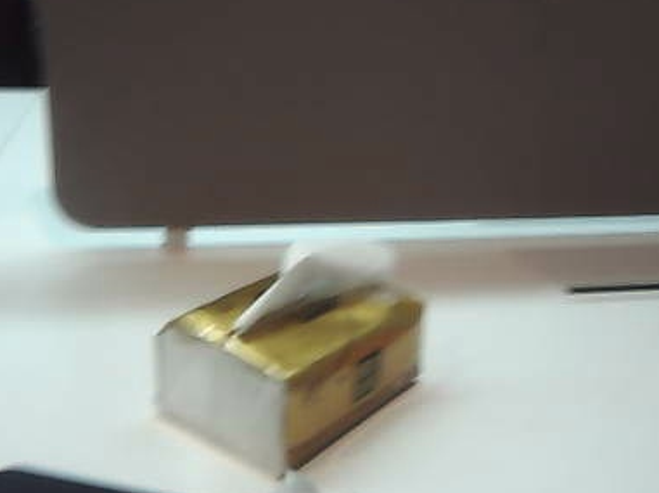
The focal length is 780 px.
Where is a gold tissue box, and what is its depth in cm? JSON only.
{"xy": [274, 391], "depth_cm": 39.6}
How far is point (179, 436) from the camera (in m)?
0.439
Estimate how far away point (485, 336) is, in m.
0.573
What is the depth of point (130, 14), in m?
0.609
